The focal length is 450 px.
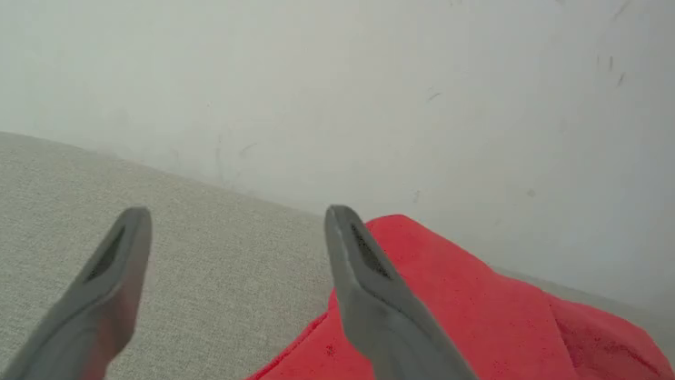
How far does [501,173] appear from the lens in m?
0.558

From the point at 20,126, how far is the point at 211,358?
0.498 meters

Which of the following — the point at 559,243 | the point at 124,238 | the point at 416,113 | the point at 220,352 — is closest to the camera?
the point at 124,238

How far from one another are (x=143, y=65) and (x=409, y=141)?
33.1 centimetres

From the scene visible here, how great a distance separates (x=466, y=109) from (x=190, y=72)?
32.0cm

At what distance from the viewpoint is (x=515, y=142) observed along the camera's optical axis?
54.0cm

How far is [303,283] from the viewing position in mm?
344

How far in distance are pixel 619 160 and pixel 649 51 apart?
0.394 feet

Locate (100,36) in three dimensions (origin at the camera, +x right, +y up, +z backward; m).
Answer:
(-0.284, 0.184, -0.488)

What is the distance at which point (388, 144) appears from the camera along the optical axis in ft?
1.787

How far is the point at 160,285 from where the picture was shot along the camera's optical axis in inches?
11.54

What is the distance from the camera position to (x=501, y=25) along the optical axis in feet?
1.579

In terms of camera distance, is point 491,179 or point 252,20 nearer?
point 252,20

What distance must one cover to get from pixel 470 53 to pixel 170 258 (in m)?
0.371

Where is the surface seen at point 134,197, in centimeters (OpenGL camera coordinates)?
(-18.6, -0.9, -38.7)

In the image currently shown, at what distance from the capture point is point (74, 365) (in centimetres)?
6.2

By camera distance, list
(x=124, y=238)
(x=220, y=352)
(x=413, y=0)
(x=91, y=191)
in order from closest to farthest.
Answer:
1. (x=124, y=238)
2. (x=220, y=352)
3. (x=91, y=191)
4. (x=413, y=0)

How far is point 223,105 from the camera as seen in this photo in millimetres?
526

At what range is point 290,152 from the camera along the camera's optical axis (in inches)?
21.79

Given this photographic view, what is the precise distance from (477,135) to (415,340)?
1.619 ft

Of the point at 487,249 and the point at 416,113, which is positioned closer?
the point at 416,113

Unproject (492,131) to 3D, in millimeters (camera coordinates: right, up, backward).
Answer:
(170, 66, -535)

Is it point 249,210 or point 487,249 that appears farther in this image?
point 487,249
